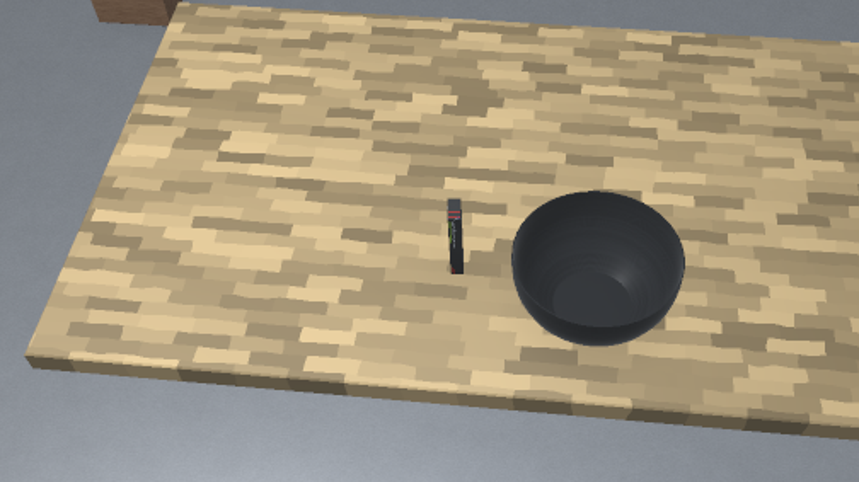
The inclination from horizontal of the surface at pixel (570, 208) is 83°.
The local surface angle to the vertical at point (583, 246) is 44°.
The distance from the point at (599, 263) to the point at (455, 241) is 16.6 cm.
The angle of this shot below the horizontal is 51°.
